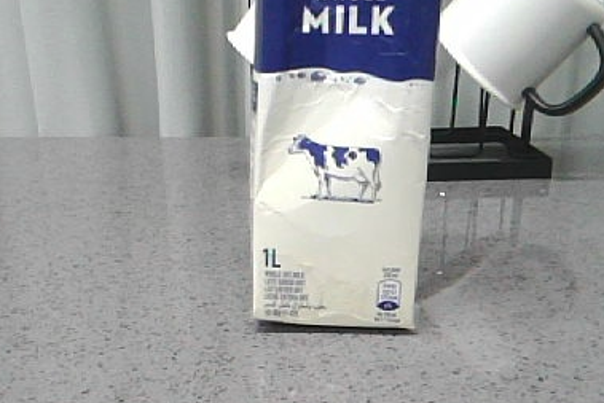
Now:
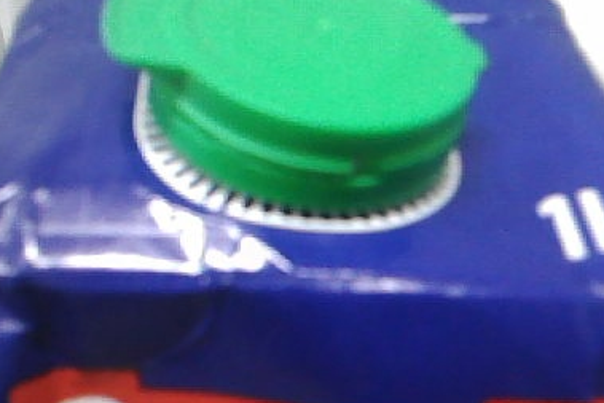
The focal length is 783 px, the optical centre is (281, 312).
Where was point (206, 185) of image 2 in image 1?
out of view
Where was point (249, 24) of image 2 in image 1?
out of view
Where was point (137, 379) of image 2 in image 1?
out of view
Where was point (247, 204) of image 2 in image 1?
out of view
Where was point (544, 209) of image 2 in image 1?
out of view
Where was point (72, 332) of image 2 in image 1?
out of view
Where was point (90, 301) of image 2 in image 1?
out of view
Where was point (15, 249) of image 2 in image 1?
out of view
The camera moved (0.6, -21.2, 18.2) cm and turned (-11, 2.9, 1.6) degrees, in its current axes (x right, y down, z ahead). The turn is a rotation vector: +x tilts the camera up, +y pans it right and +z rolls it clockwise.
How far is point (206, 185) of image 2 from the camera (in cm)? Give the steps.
In image 1: out of view, so can't triangulate
Estimated depth: about 6.7 cm
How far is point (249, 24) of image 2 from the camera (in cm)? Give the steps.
In image 1: out of view, so can't triangulate
Estimated depth: about 6.9 cm
